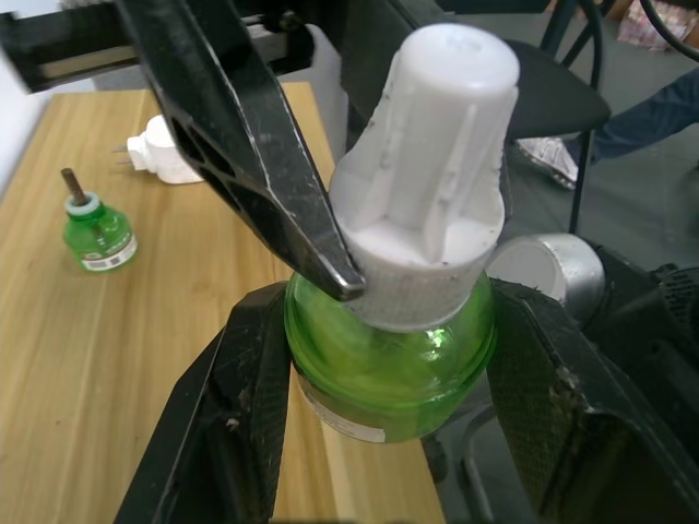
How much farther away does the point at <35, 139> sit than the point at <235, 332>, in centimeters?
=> 35.1 centimetres.
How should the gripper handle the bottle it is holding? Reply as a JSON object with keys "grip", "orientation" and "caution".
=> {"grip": "firm but gentle, without squeezing harder than needed", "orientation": "keep it upright", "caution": "move slowly and set it down softly so it does not crack or spill"}
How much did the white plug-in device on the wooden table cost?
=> The photo can't show what it cost, so I can't tell.
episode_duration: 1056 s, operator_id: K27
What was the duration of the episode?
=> 1056 s
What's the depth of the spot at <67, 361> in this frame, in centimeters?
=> 27.2 centimetres.
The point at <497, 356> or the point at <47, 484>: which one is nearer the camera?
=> The point at <497, 356>.
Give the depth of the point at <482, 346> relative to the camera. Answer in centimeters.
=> 7.8 centimetres.
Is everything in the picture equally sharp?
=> No, the held bottle and nearby gripper parts look fairly clear, while the background is softer and blurrier.
